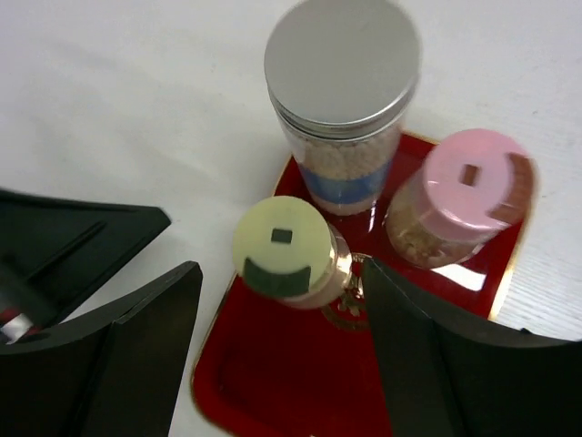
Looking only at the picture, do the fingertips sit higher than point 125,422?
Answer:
Yes.
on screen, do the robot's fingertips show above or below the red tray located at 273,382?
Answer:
Above.
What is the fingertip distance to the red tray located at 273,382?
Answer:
0.143 meters.
